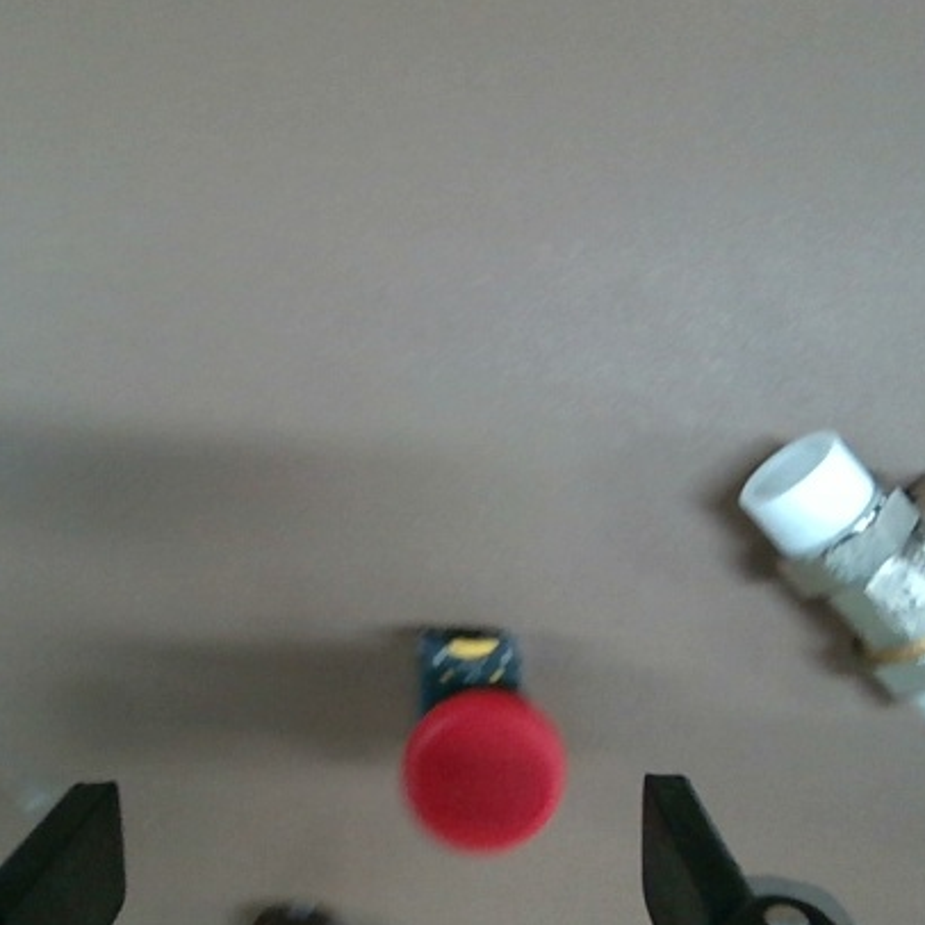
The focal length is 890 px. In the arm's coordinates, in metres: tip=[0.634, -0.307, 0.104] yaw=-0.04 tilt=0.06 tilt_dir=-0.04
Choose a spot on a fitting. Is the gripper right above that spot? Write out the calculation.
Fitting: at (885, 584)
Where the gripper would land: (389, 634)
Gap right in the image ≈ 0.140 m
Gap up in the image ≈ 0.020 m
Image right, in the arm's axes = (cos(yaw), sin(yaw)) = (cos(-0.04), sin(-0.04)) = (0.999, -0.040)
Image up, in the arm's axes = (-sin(yaw), cos(yaw)) = (0.040, 0.999)
Move = gap right * image right + gap up * image up = 0.140 * (0.999, -0.040) + 0.020 * (0.040, 0.999) = (0.141, 0.014) m
Goal = tip + move = (0.634, -0.307) + (0.141, 0.014) = (0.775, -0.293) m
Distance to move = sqrt(0.141^2 + 0.014^2) = 0.142 m
Lined up (within 0.02 m)? 0.142 >= 0.02, so no
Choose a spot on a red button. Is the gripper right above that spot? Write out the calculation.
Red button: at (484, 771)
Where the gripper would land: (389, 634)
Gap right in the image ≈ 0.021 m
Gap up in the image ≈ -0.011 m
Image right, in the arm's axes = (cos(yaw), sin(yaw)) = (cos(-0.04), sin(-0.04)) = (0.999, -0.040)
Image up, in the arm's axes = (-sin(yaw), cos(yaw)) = (0.040, 0.999)
Move = gap right * image right + gap up * image up = 0.021 * (0.999, -0.040) + (-0.011) * (0.040, 0.999) = (0.021, -0.012) m
Goal = tip + move = (0.634, -0.307) + (0.021, -0.012) = (0.655, -0.319) m
Distance to move = sqrt(0.021^2 + (-0.012)^2) = 0.024 m
Lined up (within 0.02 m)? 0.024 >= 0.02, so no
